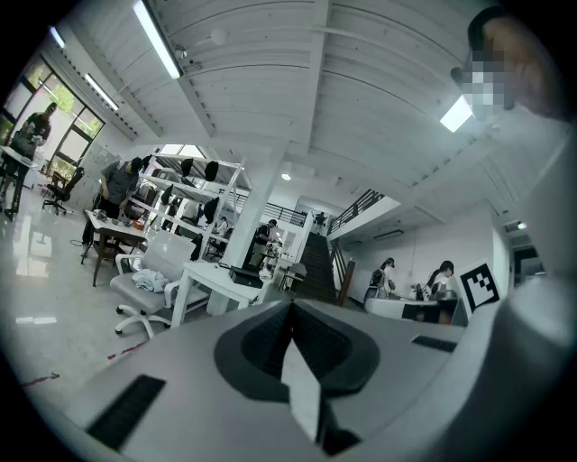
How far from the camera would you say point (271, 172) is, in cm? Approximately 188.6 centimetres.
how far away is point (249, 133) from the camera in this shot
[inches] Somewhere near 83.2 inches.
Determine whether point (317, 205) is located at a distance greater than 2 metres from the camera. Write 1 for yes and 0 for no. 1
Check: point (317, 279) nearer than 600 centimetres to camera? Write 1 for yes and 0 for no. 1
